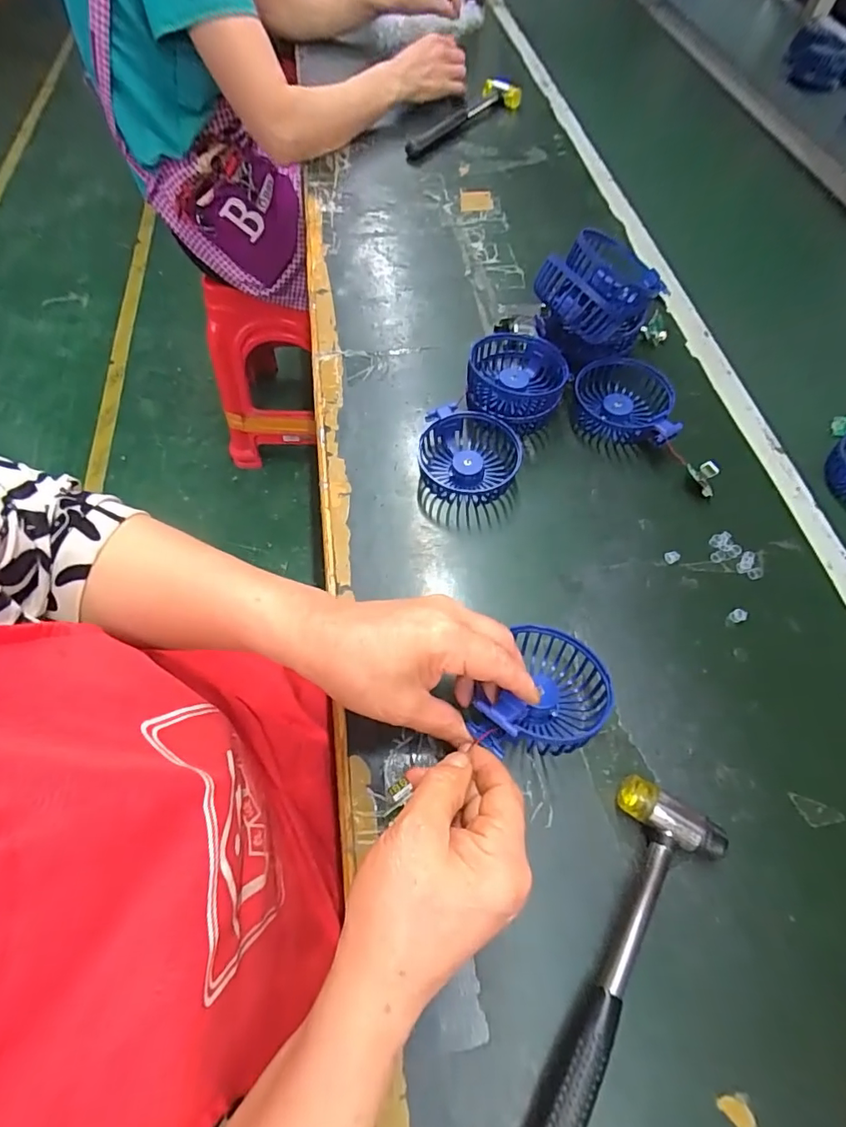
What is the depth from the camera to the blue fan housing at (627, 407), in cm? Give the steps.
Edges: (573, 401), (675, 401)
True span across the view ≈ 9.7 cm
Apparent span = 675 − 573 = 102 px
Focal length ≈ 500 px
Depth = focal length × true span ÷ apparent span = 500 × 9.7 ÷ 102 = 47.5 cm
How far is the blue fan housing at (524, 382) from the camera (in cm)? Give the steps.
Edges: (466, 377), (569, 377)
True span across the view ≈ 9.7 cm
Apparent span = 569 − 466 = 103 px
Depth = focal length × true span ÷ apparent span = 500 × 9.7 ÷ 103 = 47.1 cm
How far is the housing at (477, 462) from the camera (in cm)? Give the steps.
Edges: (418, 455), (523, 455)
True span across the view ≈ 9.5 cm
Apparent span = 523 − 418 = 105 px
Depth = focal length × true span ÷ apparent span = 500 × 9.5 ÷ 105 = 45.2 cm
